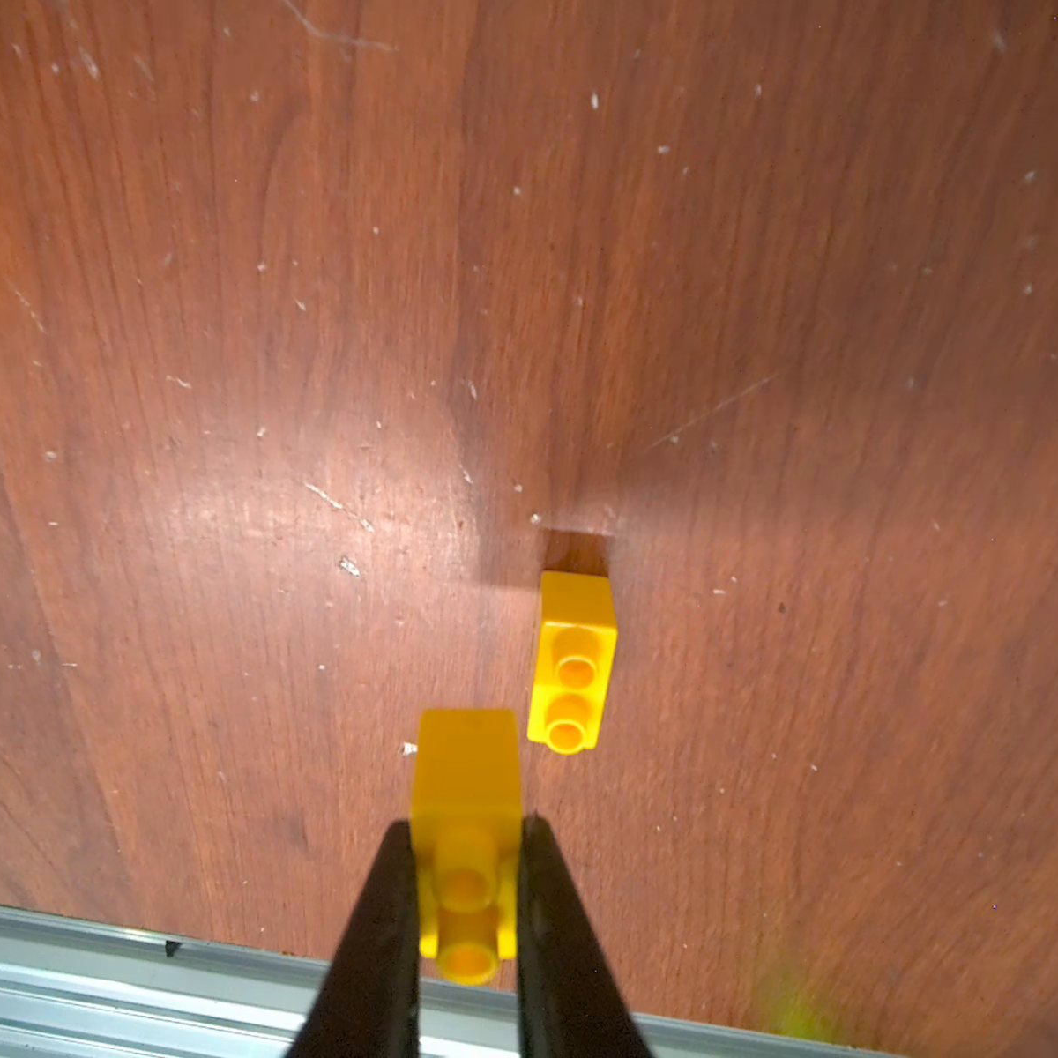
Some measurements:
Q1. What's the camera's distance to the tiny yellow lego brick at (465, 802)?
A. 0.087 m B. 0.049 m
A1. A.

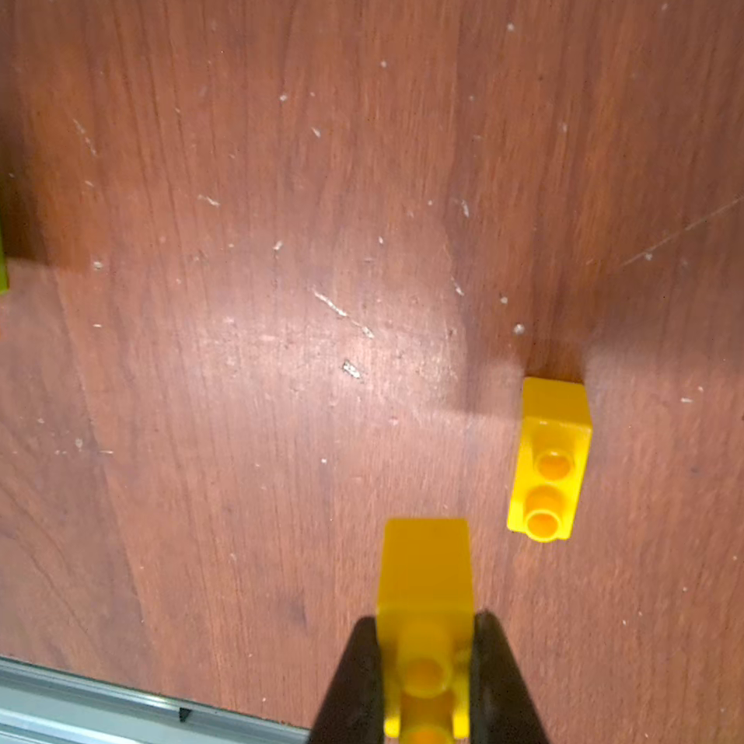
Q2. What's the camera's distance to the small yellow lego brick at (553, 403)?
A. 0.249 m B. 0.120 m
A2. B.

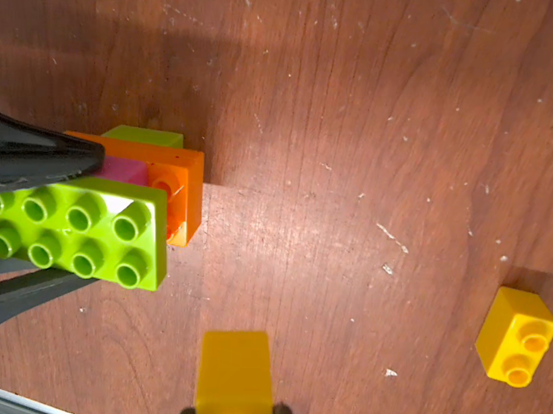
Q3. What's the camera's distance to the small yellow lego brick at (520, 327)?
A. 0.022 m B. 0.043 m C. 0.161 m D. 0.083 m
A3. C.

